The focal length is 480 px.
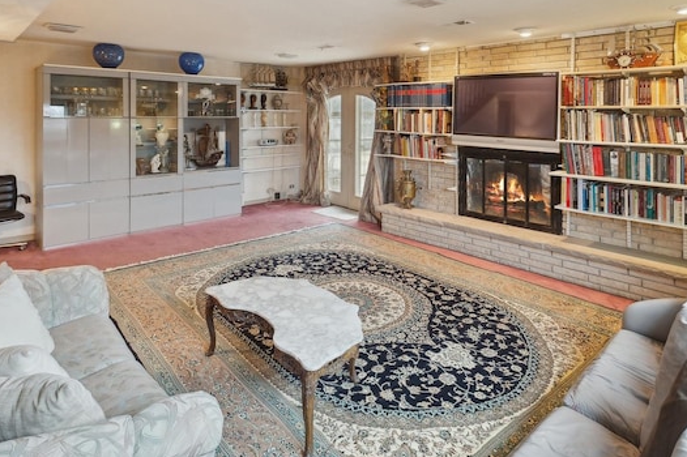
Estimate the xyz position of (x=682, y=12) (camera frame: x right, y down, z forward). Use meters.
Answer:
(2.80, -1.78, 3.78)

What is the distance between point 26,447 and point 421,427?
1.72 metres

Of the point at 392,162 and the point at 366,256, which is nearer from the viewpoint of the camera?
the point at 366,256

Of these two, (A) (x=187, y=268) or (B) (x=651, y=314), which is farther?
(A) (x=187, y=268)

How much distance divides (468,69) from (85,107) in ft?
15.6

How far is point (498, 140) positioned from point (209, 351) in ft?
12.7

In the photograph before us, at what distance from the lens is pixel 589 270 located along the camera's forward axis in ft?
14.6

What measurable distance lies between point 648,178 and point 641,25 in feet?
4.76

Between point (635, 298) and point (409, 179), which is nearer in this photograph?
point (635, 298)

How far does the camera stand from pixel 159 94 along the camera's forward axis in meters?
6.62

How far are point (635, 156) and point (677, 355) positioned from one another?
3206 millimetres

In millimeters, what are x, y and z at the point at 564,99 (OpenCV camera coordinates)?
(2278, -1322, 4778)

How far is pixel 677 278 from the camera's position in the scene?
3895 millimetres

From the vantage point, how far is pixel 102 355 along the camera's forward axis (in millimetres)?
2292

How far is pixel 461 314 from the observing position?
378 centimetres

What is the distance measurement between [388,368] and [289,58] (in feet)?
17.8

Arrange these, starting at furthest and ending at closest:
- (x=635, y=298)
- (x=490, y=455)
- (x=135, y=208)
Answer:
(x=135, y=208) → (x=635, y=298) → (x=490, y=455)

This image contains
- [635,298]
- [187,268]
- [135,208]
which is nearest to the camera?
[635,298]

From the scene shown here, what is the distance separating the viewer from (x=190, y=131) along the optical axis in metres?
7.22

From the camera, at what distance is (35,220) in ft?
19.8

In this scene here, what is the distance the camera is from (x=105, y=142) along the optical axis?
6.13 m

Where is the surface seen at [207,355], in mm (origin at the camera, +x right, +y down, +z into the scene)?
(-892, 834, 3182)

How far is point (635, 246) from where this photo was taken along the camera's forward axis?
182 inches
